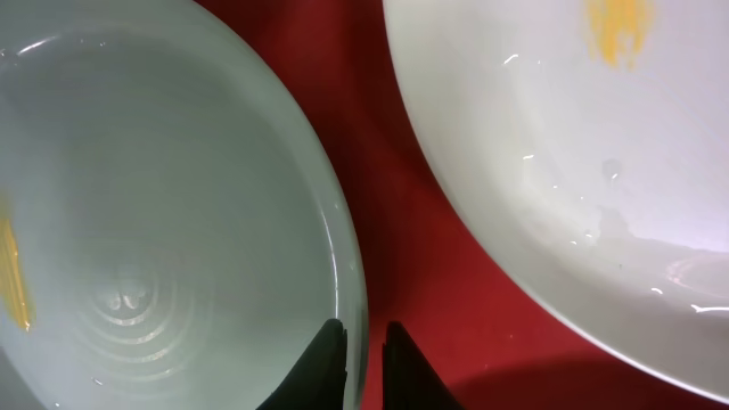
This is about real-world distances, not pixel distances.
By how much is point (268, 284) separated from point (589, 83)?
103mm

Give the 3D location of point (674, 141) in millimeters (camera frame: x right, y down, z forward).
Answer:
(75, -15, 88)

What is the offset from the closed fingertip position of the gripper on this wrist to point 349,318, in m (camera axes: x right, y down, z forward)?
(-0.003, -0.001, 0.014)

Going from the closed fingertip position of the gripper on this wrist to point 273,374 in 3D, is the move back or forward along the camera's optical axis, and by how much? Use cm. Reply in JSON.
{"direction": "forward", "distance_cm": 2.4}

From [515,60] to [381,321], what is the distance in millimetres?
81

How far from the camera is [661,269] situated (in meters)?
0.089

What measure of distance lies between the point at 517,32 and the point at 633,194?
0.049 metres

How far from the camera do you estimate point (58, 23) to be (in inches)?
4.20

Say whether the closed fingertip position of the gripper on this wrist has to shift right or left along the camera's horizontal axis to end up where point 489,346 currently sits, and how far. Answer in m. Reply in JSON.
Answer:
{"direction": "right", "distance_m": 0.037}

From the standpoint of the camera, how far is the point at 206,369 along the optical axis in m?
0.124

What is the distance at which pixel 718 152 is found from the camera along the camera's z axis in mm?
86

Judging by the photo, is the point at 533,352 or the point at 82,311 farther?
the point at 82,311

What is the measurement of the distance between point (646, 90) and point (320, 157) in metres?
0.082

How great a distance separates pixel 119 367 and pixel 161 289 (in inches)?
1.50

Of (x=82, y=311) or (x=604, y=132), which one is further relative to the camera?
(x=82, y=311)

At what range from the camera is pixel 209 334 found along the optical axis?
0.398 ft

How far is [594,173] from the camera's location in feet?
0.298

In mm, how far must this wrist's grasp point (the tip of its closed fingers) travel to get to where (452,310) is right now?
30

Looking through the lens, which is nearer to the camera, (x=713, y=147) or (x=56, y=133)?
(x=713, y=147)

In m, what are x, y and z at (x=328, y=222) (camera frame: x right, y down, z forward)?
(-0.009, 0.005, 0.105)

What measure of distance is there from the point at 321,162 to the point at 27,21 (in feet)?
0.319

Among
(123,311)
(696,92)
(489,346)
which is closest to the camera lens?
(696,92)

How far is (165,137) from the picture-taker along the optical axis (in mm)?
112

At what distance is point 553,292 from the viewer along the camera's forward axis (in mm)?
82

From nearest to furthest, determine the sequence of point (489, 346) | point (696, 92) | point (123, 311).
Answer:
point (696, 92) → point (489, 346) → point (123, 311)

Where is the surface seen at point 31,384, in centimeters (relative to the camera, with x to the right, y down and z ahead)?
(-12.9, 7.1, 14.4)

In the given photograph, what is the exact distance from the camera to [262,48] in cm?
10.9
